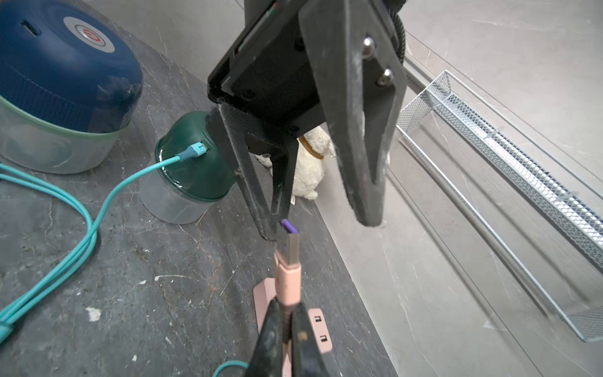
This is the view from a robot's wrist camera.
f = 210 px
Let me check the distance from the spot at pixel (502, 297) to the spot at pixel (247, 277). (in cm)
49.9 centimetres

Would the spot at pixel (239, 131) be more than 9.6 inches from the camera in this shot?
no

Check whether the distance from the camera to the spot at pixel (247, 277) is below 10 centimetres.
no

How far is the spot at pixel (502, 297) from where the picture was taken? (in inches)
16.3 inches

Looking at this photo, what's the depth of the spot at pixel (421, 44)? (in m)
0.589 metres

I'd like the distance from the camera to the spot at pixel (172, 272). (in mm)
219 millimetres

